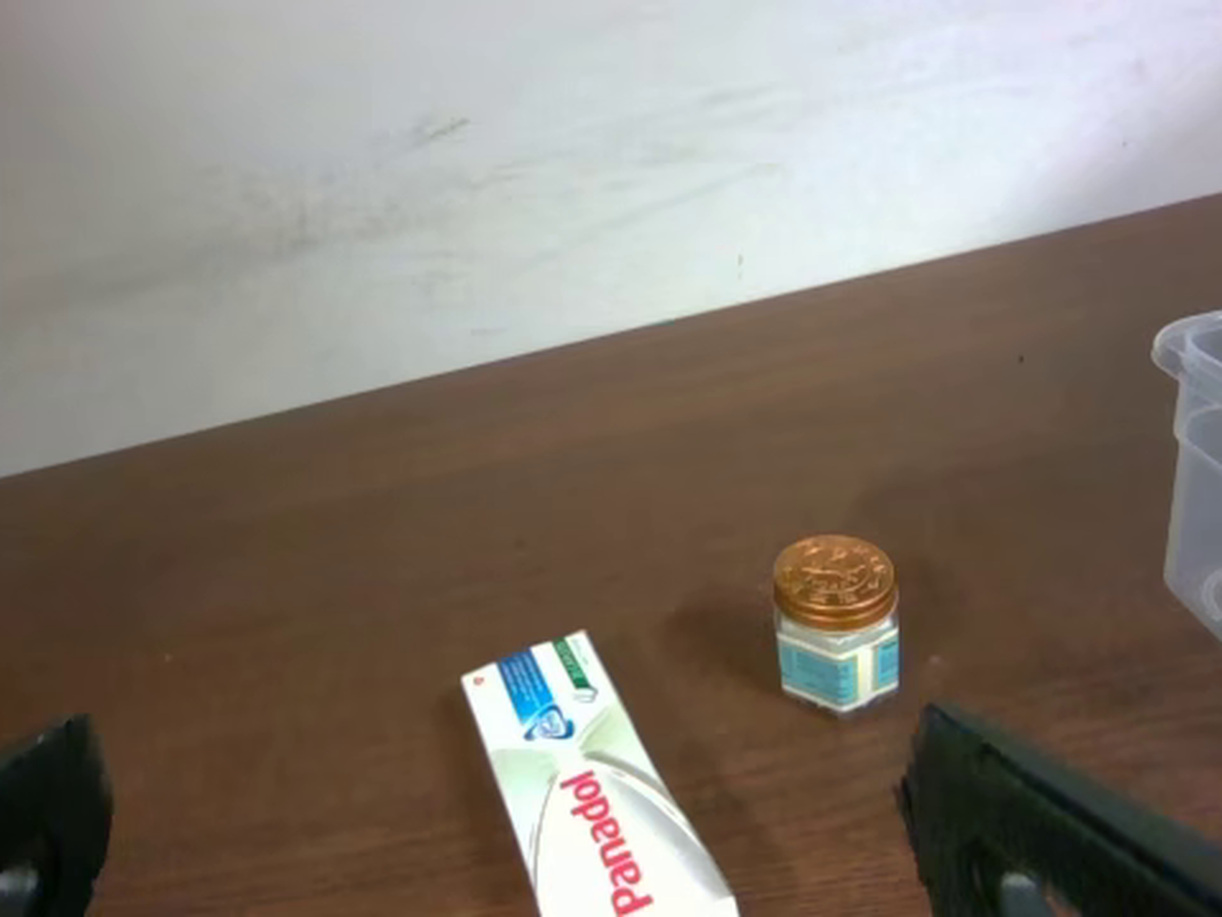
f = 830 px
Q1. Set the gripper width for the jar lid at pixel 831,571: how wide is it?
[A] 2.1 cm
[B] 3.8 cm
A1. B

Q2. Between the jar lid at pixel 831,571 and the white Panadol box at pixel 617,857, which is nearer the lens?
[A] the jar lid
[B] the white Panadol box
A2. B

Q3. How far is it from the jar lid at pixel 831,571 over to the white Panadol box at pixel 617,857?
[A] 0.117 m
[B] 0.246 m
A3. A

